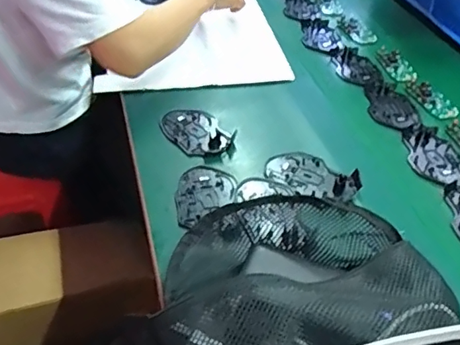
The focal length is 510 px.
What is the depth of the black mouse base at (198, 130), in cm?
70.2
